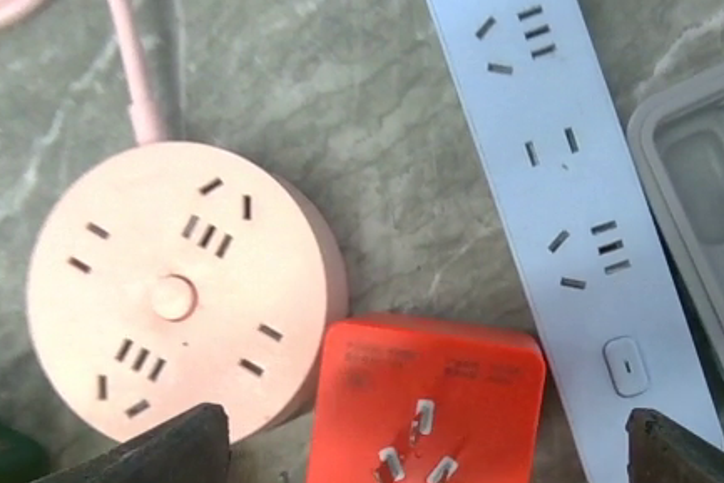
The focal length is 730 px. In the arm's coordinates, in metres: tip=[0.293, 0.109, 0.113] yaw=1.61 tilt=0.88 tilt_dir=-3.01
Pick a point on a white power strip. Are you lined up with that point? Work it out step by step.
White power strip: at (599, 288)
Where the gripper would land if lowered straight down: (451, 402)
Gap right in the image ≈ 0.041 m
Gap up in the image ≈ 0.031 m
Image right, in the arm's axes = (cos(yaw), sin(yaw)) = (cos(1.61), sin(1.61)) = (-0.039, 0.999)
Image up, in the arm's axes = (-sin(yaw), cos(yaw)) = (-0.999, -0.039)
Move = gap right * image right + gap up * image up = 0.041 * (-0.039, 0.999) + 0.031 * (-0.999, -0.039) = (-0.033, 0.040) m
Goal = tip + move = (0.293, 0.109) + (-0.033, 0.040) = (0.260, 0.149) m
Length of the move = sqrt((-0.033)^2 + 0.040^2) = 0.052 m
Lined up (within 0.02 m)? 0.052 >= 0.02, so no
